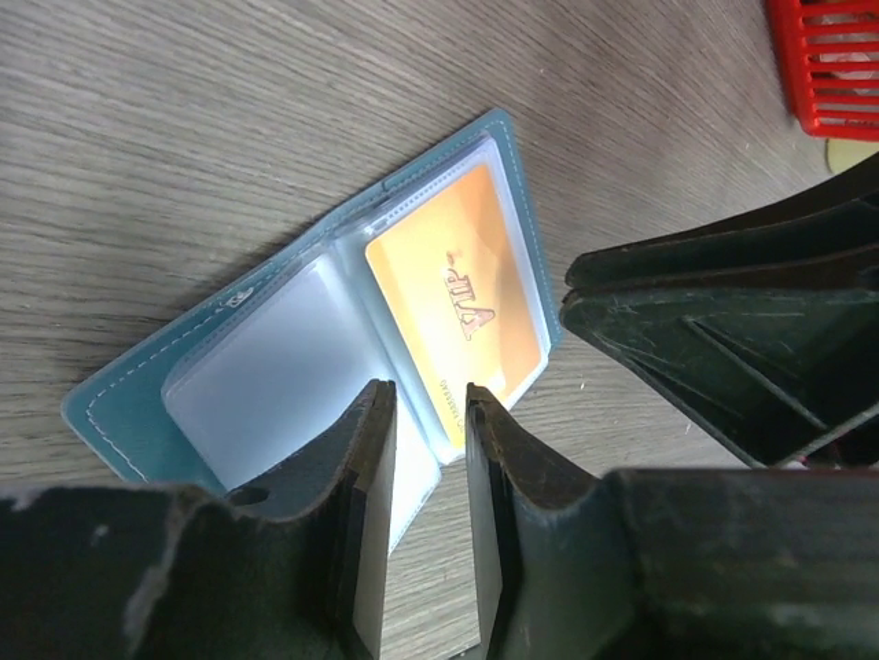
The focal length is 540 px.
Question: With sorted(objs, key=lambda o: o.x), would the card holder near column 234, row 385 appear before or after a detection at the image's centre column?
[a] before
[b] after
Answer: [a]

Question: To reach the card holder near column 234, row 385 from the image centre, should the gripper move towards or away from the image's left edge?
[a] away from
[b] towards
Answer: [b]

